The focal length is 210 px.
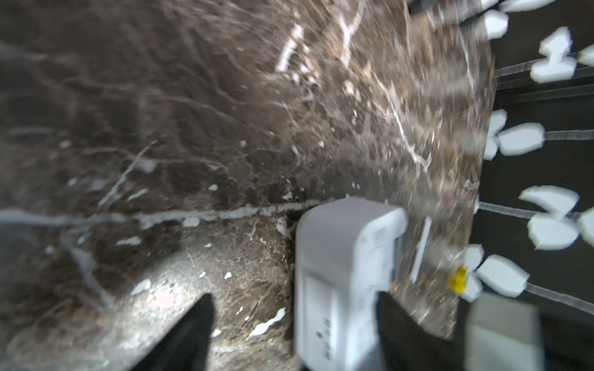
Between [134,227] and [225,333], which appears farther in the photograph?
[225,333]

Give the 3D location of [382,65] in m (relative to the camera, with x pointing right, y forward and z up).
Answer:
(0.089, 0.225, 0.119)

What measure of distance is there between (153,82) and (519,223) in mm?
831

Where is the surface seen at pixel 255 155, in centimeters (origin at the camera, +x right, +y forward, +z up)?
(-2.7, 13.8, 1.8)

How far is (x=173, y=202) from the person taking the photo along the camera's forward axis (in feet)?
0.36

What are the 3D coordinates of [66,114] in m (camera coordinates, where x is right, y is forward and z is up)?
(-0.091, 0.081, 0.026)

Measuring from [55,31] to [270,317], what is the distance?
185mm

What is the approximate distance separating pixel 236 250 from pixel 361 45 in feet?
0.65

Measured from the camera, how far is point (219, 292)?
0.434 feet

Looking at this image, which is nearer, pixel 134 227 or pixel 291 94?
pixel 134 227

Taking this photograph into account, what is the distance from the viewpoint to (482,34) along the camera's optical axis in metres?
0.48

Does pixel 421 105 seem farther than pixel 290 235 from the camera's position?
Yes

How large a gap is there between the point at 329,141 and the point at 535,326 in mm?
146

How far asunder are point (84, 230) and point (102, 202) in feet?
0.04

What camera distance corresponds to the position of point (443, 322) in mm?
499

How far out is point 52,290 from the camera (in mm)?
84

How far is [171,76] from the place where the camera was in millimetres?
103

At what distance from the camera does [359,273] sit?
0.384 feet

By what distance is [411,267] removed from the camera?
0.34 m

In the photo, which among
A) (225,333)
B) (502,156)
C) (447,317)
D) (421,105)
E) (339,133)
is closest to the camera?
(225,333)

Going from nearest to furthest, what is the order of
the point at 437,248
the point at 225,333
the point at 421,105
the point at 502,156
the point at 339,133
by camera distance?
the point at 225,333 < the point at 339,133 < the point at 421,105 < the point at 437,248 < the point at 502,156

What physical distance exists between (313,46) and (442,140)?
0.32 meters

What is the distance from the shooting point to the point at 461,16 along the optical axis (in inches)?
14.73
